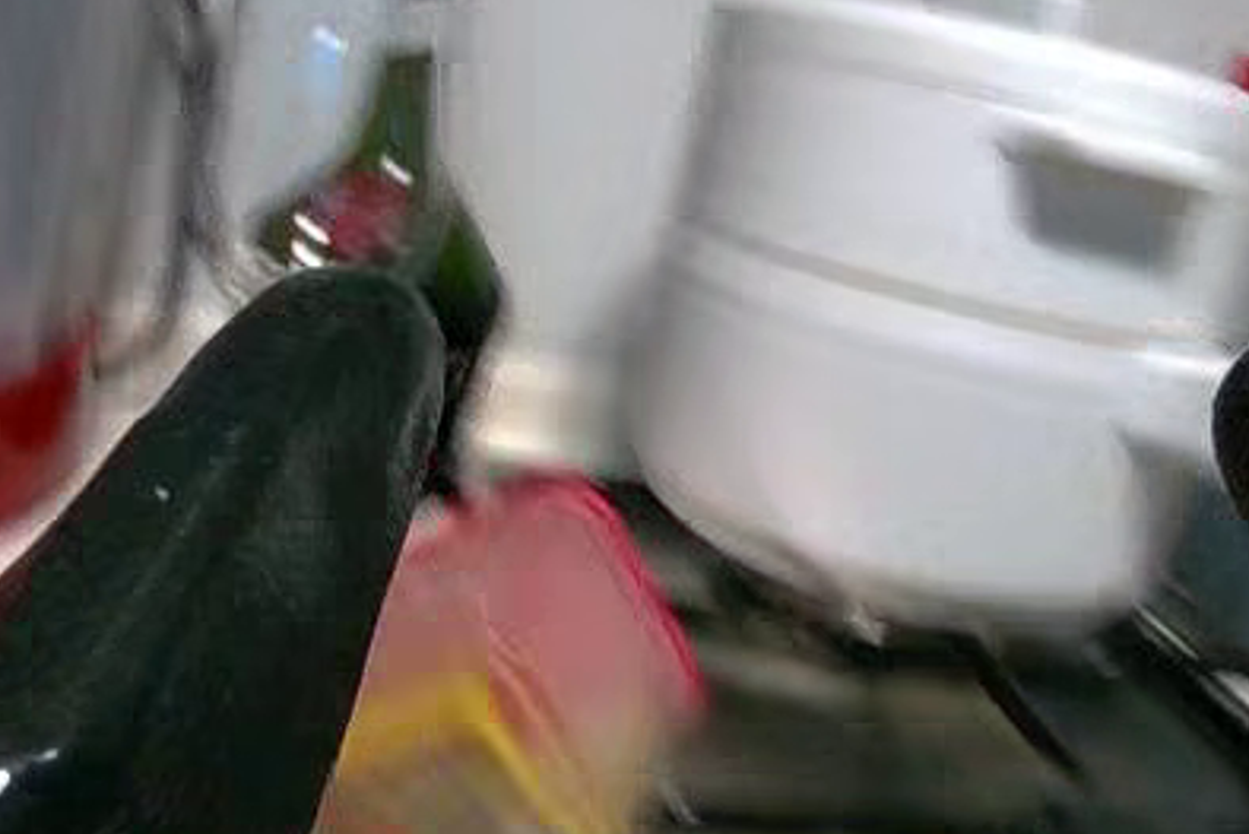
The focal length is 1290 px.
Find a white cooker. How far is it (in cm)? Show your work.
Location: (927, 369)
Edges: (872, 614), (1005, 26)
Apparent size = √((1005 − 872)² + (614 − 26)²) = 603 px
Physical size ≈ 17.1 cm
Distance = focal length × physical size ÷ apparent size = 1290 × 17.1 ÷ 603 = 36.6 cm
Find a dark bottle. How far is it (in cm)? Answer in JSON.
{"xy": [385, 204], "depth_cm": 44.0}
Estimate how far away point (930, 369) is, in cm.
35.6
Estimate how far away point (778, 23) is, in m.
0.390
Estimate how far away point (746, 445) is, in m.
0.380
